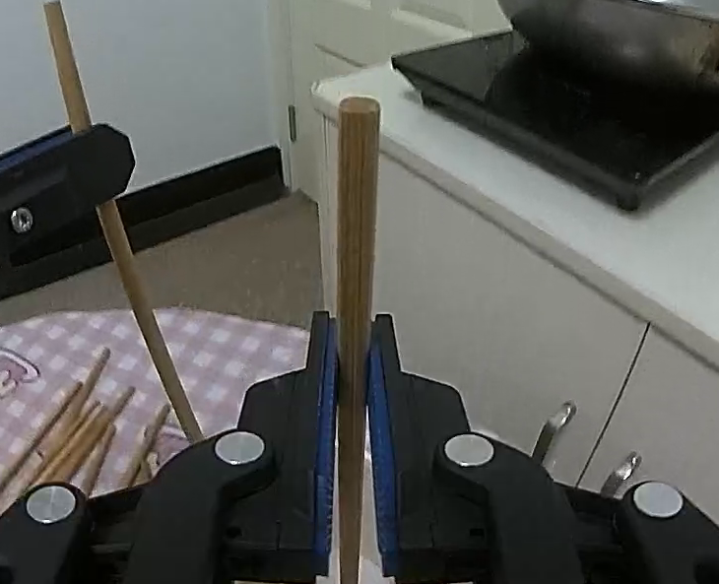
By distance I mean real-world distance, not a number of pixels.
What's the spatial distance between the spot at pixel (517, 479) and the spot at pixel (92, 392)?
About 0.361 m
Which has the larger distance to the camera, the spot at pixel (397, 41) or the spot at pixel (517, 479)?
The spot at pixel (397, 41)
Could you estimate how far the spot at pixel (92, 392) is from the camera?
About 0.377 m
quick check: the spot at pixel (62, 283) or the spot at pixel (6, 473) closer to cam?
The spot at pixel (6, 473)
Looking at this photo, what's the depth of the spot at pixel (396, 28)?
About 1.192 m
